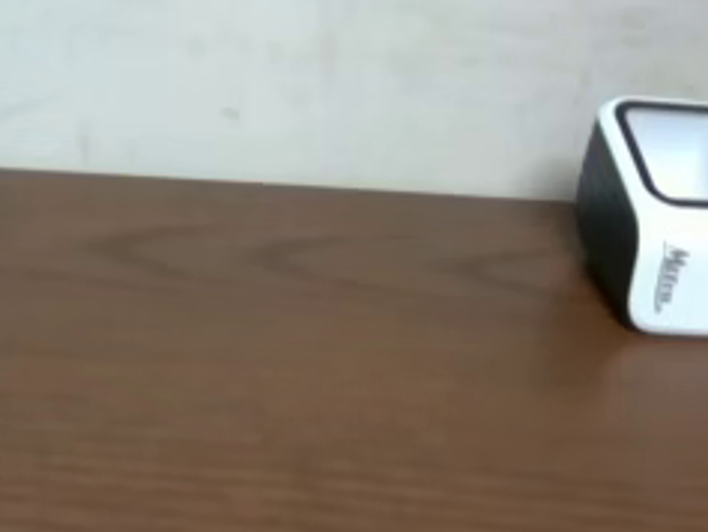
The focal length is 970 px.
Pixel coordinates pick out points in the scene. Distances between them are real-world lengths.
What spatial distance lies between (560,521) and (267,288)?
197 millimetres

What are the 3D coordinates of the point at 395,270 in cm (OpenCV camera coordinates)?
(2.1, 0.3, 53.3)

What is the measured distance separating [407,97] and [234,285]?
0.178m

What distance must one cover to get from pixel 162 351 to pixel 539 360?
17.9cm

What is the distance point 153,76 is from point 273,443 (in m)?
0.279

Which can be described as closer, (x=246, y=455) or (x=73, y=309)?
(x=246, y=455)

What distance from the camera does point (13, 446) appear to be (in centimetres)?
36.3

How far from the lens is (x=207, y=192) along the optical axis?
597 millimetres

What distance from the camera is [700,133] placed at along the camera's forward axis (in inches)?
21.25

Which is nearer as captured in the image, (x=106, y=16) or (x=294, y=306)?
(x=294, y=306)

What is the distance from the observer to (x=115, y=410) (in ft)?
1.288

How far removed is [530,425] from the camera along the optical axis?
424 mm

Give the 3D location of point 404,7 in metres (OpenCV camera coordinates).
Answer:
(0.028, -0.148, 0.576)

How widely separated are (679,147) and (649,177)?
39mm

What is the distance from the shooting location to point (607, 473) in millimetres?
401

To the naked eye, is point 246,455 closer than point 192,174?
Yes

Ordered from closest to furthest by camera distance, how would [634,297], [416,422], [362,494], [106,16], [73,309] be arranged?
[362,494], [416,422], [73,309], [634,297], [106,16]

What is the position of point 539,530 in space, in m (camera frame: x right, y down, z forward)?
(0.069, 0.099, 0.364)

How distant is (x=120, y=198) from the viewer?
1.885 ft

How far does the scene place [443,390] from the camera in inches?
17.27

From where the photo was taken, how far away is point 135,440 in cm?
37.7

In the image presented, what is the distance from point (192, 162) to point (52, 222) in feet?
0.343

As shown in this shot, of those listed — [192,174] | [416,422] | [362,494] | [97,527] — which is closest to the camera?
[97,527]
